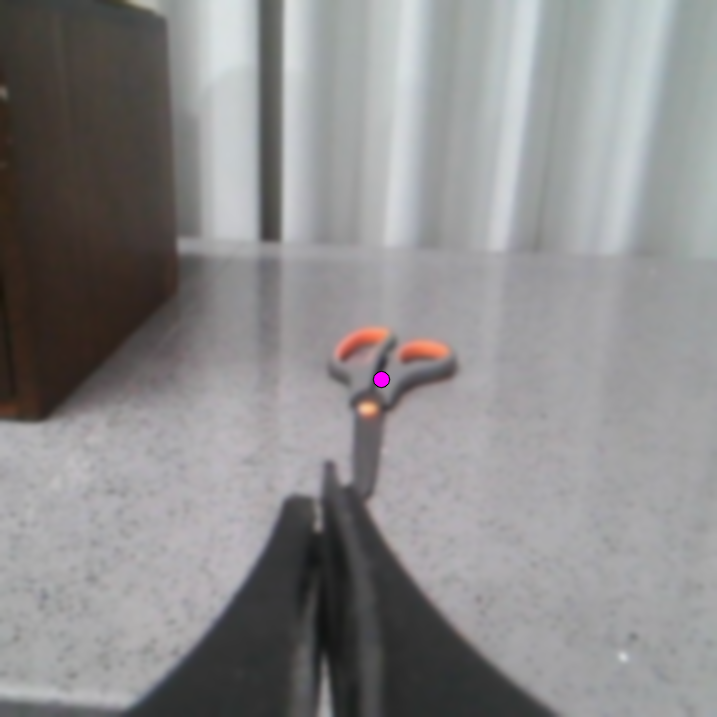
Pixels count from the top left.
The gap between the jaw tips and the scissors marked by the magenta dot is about 32 centimeters.
